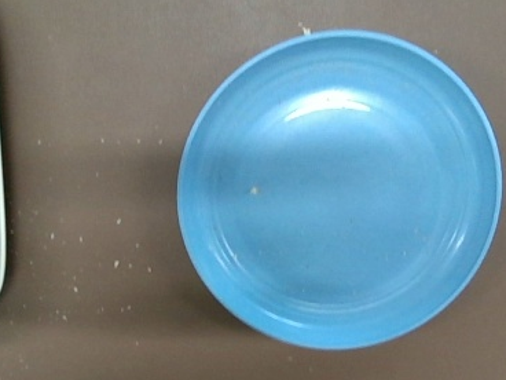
| the blue plate located at [340, 193] est. width | 197 mm |
